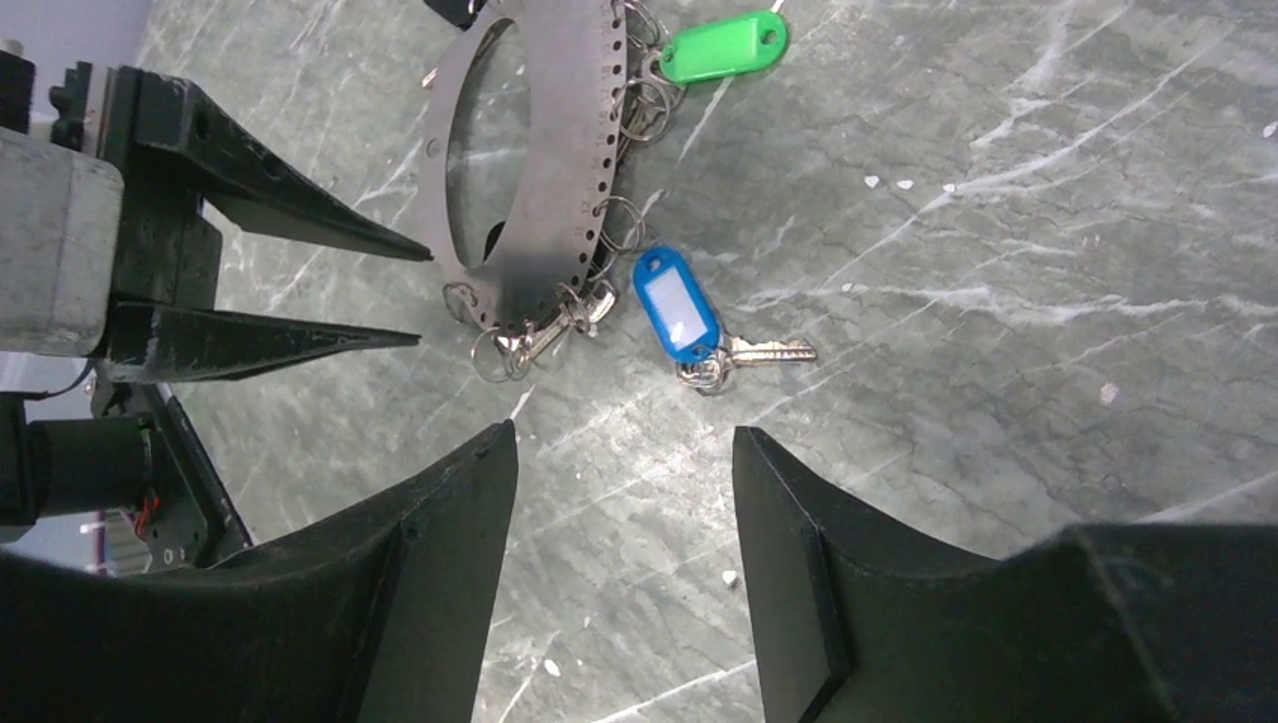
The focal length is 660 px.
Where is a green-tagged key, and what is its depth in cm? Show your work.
Location: (734, 45)
Opposite edges: (661, 65), (788, 32)
Size in pixels = √((788 - 661)² + (65 - 32)²) = 131 px
True size ≈ 4.9 cm
Distance from the camera = focal length · true size / size in pixels = 660 · 4.9 / 131 = 24.7 cm
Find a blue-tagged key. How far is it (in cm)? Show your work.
Location: (668, 289)
Opposite edges: (648, 250), (704, 360)
Size in pixels = √((704 - 648)² + (360 - 250)²) = 123 px
True size ≈ 4.9 cm
Distance from the camera = focal length · true size / size in pixels = 660 · 4.9 / 123 = 26.3 cm
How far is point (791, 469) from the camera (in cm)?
11.2
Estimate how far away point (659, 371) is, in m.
0.253
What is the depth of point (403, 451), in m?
0.328
